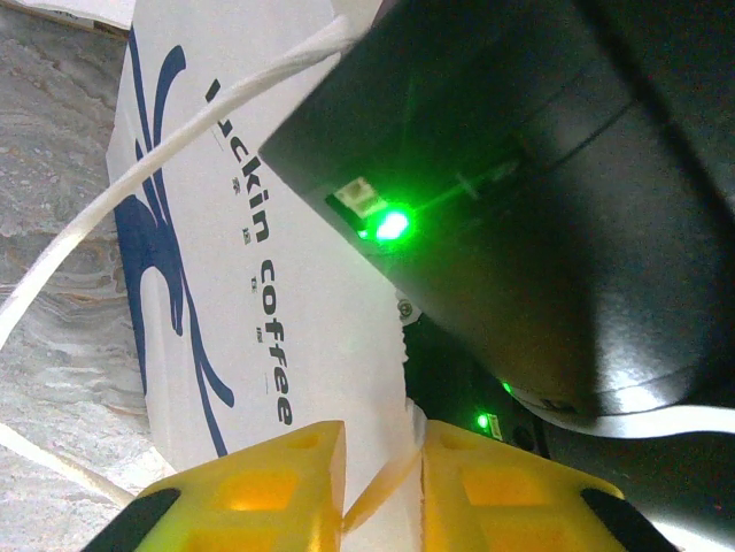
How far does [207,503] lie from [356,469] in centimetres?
4.6

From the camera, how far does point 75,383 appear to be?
296 millimetres

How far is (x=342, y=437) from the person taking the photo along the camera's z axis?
0.277 feet

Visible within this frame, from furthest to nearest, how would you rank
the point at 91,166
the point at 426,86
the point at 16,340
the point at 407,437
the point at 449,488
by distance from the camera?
the point at 91,166
the point at 16,340
the point at 407,437
the point at 449,488
the point at 426,86

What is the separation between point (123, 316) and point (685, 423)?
1.097 feet

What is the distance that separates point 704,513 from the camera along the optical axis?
0.075 m

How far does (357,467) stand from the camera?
100 millimetres

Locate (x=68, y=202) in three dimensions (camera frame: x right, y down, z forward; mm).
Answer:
(-207, -50, 303)

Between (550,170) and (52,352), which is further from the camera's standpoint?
(52,352)

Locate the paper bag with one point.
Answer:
(230, 265)

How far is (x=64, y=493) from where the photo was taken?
287 mm

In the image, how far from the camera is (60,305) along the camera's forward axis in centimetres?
29.5

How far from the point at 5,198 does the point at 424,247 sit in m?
0.337

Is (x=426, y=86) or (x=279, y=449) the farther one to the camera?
(x=279, y=449)

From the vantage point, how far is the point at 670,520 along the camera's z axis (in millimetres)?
80

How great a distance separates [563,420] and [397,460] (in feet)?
0.105

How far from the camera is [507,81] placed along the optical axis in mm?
40

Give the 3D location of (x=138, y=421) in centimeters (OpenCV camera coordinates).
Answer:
(-16.5, 10.2, 31.5)
